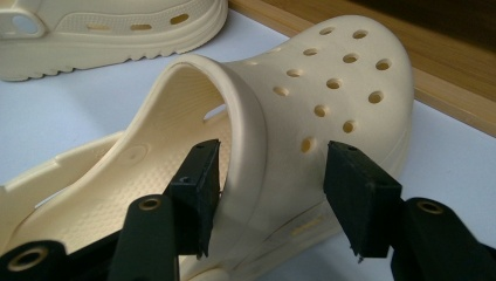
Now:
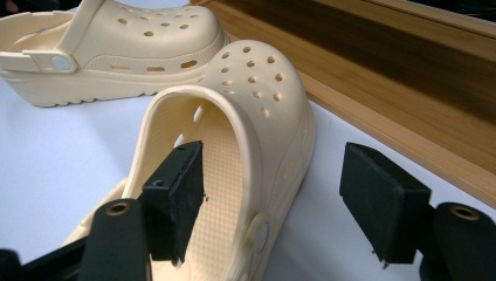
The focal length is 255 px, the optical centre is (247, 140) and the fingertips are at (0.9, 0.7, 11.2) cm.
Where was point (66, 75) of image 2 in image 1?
[33, 40]
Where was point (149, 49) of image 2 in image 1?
[130, 2]
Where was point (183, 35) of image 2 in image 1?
out of view
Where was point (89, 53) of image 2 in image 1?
[57, 10]
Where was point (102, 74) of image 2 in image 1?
[77, 37]
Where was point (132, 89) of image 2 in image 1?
[116, 54]
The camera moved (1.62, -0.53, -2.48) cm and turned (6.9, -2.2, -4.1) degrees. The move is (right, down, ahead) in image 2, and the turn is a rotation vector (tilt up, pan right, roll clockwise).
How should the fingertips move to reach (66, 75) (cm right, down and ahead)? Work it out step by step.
In image 1: (33, 40)
Lens distortion: small, but the shift is too small to rely on once the turn is undone
Depth ≈ 26.8 cm
Right of the camera ≈ -19.3 cm
Down from the camera ≈ -6.9 cm
Offset = (right, down, depth) - fingertips = (-19.3, -6.9, 26.8) - (0.9, 0.7, 11.2) = (-20.2, -7.6, 15.6) cm
Between the fingers? no
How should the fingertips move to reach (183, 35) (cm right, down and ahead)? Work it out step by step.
In image 1: out of view, so can't triangulate
Depth ≈ 25.1 cm
Right of the camera = (x - centre x) * depth / focal length = (183 - 247) * 25.1 / 255 = -6.3 cm
Down from the camera = (y - centre y) * depth / focal length = (35 - 140) * 25.1 / 255 = -10.3 cm
Offset = (right, down, depth) - fingertips = (-6.3, -10.3, 25.1) - (0.9, 0.7, 11.2) = (-7.2, -11.0, 13.9) cm
Between the fingers? no
